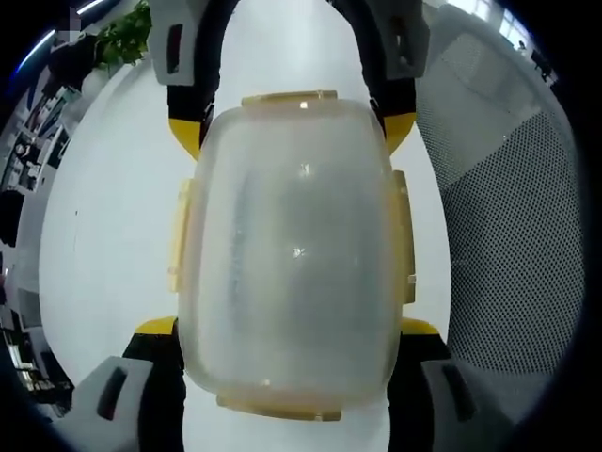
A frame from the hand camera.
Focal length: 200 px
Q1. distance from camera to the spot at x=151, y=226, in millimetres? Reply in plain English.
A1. The camera is separated from the spot at x=151, y=226 by 180 mm.

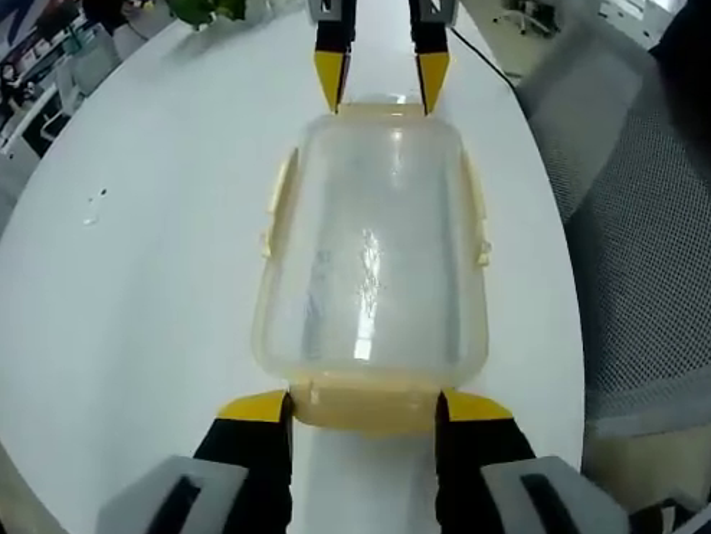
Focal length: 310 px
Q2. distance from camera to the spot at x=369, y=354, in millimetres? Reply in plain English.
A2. The camera is separated from the spot at x=369, y=354 by 160 mm.

